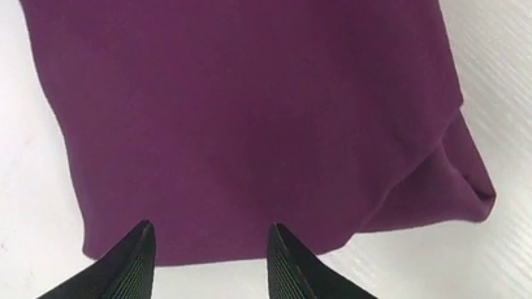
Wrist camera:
sensor-to-purple cloth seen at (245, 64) distance: 25 centimeters
the purple cloth lateral side vs the fingertips: Right
